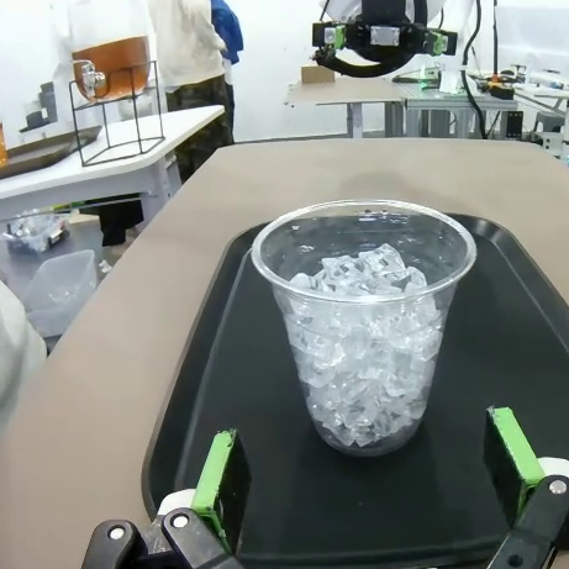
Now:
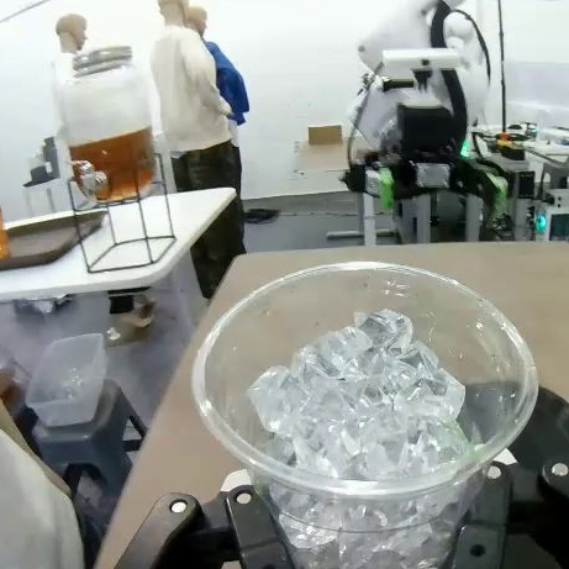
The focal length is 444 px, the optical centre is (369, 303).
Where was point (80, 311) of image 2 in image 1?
[74, 247]
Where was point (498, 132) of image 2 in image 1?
[489, 76]
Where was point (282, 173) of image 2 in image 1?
[274, 114]
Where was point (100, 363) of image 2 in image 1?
[89, 278]
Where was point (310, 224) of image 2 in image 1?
hidden
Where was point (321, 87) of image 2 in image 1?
hidden
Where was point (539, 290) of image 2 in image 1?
[498, 167]
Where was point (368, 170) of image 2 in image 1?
[326, 28]
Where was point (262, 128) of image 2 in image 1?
[256, 72]
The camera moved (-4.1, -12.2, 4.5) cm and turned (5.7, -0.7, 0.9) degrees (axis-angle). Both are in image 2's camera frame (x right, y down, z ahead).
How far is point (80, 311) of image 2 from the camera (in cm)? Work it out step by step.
Same point in image 1: (74, 247)
Lens distortion: too large to triangulate
Depth ≈ 219.4 cm
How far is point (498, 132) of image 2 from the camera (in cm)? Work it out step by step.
Same point in image 1: (489, 76)
Lens distortion: too large to triangulate
Depth ≈ 231.9 cm
